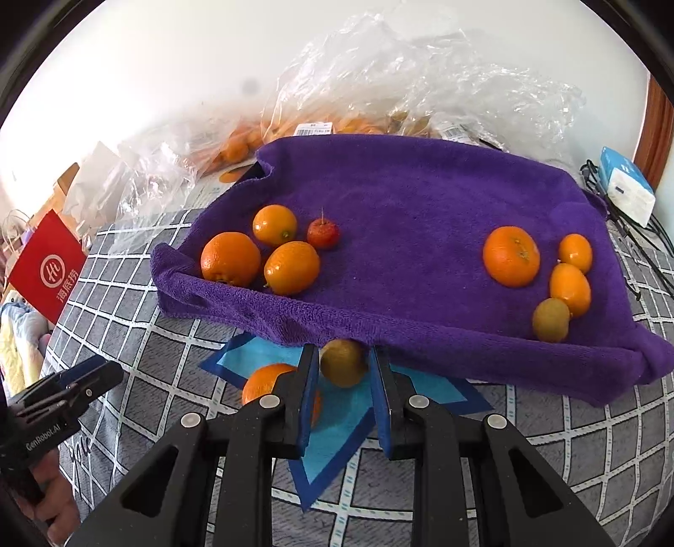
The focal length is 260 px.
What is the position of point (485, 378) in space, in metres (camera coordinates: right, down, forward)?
(0.077, 0.049, 0.119)

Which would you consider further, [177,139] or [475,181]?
[177,139]

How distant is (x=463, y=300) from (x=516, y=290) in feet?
0.14

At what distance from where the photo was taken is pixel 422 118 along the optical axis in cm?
24.5

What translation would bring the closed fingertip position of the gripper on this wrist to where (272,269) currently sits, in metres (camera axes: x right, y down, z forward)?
(-0.043, -0.047, 0.022)

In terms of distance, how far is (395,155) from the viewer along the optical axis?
23.4cm

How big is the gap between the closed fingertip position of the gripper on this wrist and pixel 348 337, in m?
0.01

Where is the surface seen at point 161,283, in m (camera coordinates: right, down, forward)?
(-0.126, -0.002, 0.149)

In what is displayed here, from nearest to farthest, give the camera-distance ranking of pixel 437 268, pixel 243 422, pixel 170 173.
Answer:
pixel 243 422, pixel 437 268, pixel 170 173

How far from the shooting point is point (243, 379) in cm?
14.1

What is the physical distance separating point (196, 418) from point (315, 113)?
0.35 metres

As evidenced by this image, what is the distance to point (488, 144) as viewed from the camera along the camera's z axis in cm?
22.5

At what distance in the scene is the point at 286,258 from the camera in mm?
152

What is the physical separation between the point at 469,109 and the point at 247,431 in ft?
1.20

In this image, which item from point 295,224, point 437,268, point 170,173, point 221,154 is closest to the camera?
point 437,268

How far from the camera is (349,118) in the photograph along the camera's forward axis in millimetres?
274

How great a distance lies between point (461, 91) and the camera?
23.1 cm

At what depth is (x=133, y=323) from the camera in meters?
0.17

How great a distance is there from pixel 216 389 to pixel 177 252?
98mm

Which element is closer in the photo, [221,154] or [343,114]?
[343,114]

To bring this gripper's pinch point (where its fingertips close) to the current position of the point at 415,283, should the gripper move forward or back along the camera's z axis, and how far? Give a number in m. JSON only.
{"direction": "forward", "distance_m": 0.032}

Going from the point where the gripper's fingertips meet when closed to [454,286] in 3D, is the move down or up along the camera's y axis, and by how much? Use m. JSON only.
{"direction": "up", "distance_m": 0.036}

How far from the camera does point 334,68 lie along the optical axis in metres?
0.26

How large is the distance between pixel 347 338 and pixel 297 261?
57 millimetres

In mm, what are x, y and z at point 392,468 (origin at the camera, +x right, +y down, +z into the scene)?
(25, 91, 104)

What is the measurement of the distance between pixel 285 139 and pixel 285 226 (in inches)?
5.67

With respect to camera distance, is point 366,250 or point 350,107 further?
point 350,107
